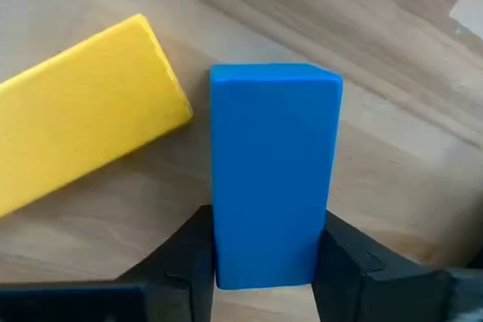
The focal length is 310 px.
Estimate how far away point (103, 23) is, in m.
0.08
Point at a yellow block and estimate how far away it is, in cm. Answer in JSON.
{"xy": [88, 106], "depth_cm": 7.7}
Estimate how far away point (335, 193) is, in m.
0.12
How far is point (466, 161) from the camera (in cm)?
12.3
